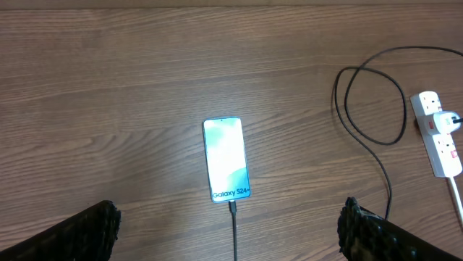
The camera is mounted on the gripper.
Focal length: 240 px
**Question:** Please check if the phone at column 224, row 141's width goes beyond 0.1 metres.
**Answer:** no

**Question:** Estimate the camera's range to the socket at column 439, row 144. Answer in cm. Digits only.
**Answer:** 54.9

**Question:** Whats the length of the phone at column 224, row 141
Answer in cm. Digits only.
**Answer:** 15.6

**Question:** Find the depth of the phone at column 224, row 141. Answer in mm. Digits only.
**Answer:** 459

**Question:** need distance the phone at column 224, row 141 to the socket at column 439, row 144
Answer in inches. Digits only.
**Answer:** 20.1

